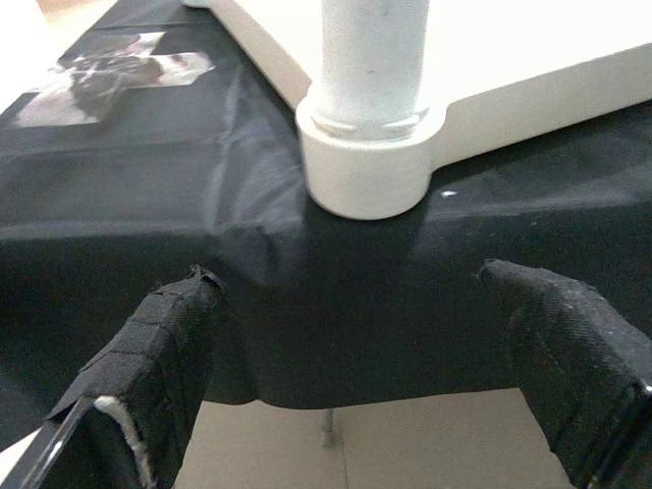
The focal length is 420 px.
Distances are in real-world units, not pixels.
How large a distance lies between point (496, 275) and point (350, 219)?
0.100m

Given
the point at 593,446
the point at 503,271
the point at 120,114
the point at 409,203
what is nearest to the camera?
the point at 593,446

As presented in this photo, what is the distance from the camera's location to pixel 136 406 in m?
0.063

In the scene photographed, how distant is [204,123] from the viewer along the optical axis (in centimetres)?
27.0

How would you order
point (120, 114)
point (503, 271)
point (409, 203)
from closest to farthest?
point (503, 271), point (409, 203), point (120, 114)

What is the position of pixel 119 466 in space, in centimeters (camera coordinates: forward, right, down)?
(6.5, -3.3, 3.5)

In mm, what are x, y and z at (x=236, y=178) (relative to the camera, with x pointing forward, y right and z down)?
(226, -51, -36)

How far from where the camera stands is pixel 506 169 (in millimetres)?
208

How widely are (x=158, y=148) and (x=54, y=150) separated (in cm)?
6.3

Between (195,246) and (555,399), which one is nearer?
(555,399)

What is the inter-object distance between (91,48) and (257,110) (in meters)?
0.215

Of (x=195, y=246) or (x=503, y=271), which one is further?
(x=195, y=246)

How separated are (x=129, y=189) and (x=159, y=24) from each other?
0.958 ft

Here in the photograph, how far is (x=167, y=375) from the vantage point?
71 mm

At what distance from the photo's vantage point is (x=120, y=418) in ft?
0.200

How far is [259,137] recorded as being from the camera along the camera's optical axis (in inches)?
10.08

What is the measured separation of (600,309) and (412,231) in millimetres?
115

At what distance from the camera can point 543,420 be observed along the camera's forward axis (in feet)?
0.255

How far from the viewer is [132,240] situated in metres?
0.200

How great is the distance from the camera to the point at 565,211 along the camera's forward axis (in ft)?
0.616

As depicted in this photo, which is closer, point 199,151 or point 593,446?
point 593,446

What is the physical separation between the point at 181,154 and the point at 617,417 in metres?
0.239

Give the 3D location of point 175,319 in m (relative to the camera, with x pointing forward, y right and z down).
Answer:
(0.076, -0.028, 0.014)
